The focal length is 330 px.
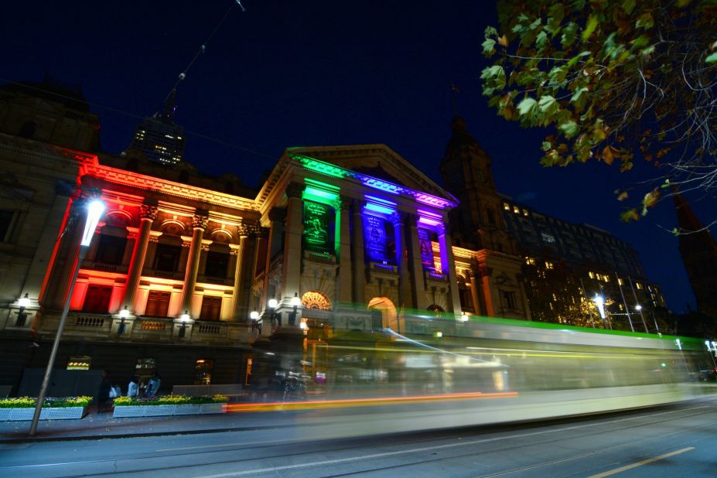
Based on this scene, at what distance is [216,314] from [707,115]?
28816mm

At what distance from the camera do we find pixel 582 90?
310 cm

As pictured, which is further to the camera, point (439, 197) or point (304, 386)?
point (439, 197)

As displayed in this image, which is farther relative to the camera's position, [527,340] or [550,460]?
[527,340]

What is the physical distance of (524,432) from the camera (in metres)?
9.70

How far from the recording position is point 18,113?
23375 mm

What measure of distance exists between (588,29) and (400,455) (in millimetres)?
8053

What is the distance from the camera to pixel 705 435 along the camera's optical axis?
891 centimetres

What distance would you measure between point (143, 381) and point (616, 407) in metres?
25.6

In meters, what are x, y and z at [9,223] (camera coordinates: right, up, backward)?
(-22.73, 1.03, -21.30)

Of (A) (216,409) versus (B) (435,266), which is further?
(B) (435,266)

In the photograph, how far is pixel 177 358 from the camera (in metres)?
22.8

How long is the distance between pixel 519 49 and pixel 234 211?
2886 cm

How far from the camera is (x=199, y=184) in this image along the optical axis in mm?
29969

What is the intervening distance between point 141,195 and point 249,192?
29.5 feet

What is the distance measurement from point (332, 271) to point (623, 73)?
72.3 feet

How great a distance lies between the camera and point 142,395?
19.2 meters

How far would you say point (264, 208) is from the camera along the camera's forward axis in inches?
1187

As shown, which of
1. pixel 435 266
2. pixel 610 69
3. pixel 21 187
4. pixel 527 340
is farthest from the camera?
pixel 435 266

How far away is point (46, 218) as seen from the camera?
21750 mm

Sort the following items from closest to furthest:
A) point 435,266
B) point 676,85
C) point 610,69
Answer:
point 610,69 → point 676,85 → point 435,266

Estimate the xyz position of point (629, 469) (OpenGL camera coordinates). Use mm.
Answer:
(5087, -4326, -6125)

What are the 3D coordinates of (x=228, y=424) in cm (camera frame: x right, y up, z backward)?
(-494, -704, -1243)
